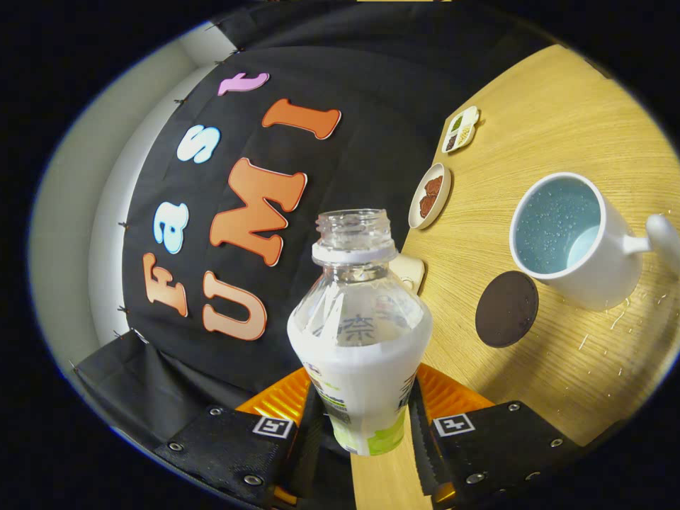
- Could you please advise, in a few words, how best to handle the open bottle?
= Keep it upright and grip gently.
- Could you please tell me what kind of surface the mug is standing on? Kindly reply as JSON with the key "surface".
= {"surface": "light wood-grain tabletop"}
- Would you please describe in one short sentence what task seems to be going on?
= The gripper is holding an open bottle above the table, perhaps to pour from it.
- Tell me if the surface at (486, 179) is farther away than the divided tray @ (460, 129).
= no
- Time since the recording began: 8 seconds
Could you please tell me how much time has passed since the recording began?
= It has been 8 seconds since the recording began.
